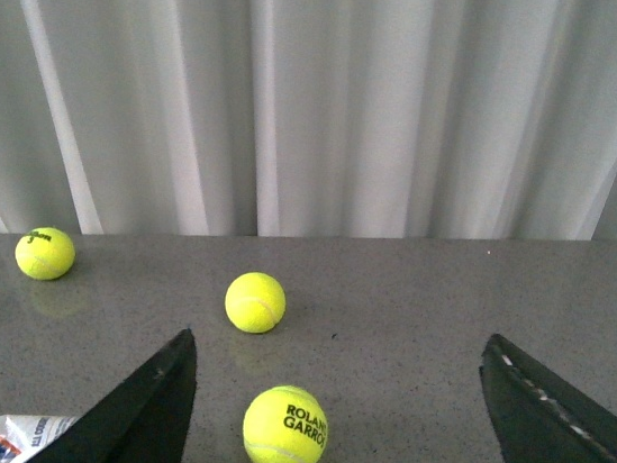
does point (468, 369) exceed 22 cm in distance from the camera
A. Yes B. No
A.
Give me the direct distance from point (253, 178) to point (8, 438).
A. 9.8 cm B. 21.5 cm C. 47.3 cm D. 104.0 cm
C.
Which one is less deep in the scene, point (253, 178) or point (8, 438)?
A. point (8, 438) B. point (253, 178)
A.
Estimate the true distance between point (8, 119) and point (196, 447).
A. 54.4 cm B. 107.7 cm
A.
point (8, 119) vs point (196, 447), which is further away
A. point (8, 119) B. point (196, 447)
A.
How far is point (66, 225) from where the picture was taken?
A. 9.4 cm B. 37.0 cm C. 73.2 cm D. 18.7 cm
C.
